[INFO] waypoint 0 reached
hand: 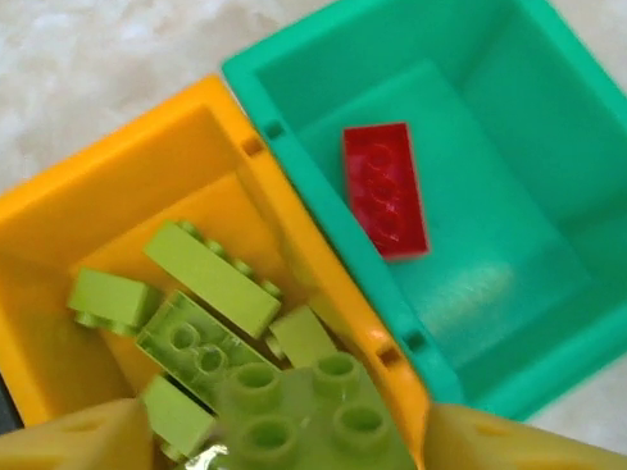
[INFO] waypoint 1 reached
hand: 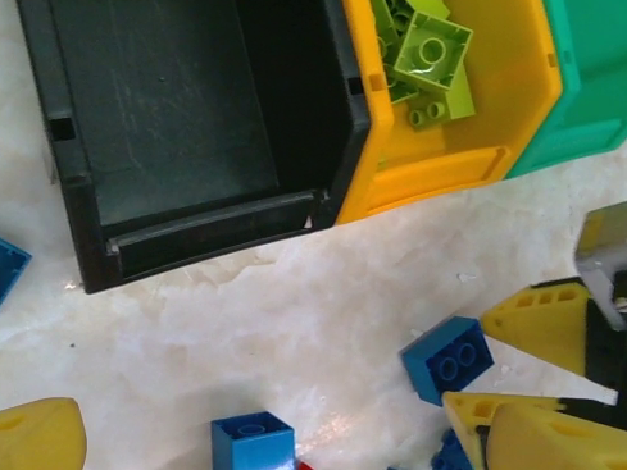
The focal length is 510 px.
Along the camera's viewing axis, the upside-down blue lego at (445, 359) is 11.6 inches out.
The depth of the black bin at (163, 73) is 9.6 inches.
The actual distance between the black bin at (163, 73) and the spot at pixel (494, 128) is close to 7.3 inches.
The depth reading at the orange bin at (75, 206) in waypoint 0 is 7.7 inches.
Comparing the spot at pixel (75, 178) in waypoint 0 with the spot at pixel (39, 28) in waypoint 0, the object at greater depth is the spot at pixel (39, 28) in waypoint 0.
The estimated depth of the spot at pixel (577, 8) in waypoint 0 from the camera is 11.2 inches.
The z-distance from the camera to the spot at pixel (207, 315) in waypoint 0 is 8.7 inches.
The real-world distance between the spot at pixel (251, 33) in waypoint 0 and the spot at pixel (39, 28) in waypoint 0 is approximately 4.8 inches.
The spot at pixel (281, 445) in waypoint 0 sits 3.5 inches from the camera.
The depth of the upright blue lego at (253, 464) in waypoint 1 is 8.9 inches.
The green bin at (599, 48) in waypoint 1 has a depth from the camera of 13.9 inches.
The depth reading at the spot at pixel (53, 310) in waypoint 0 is 8.0 inches.
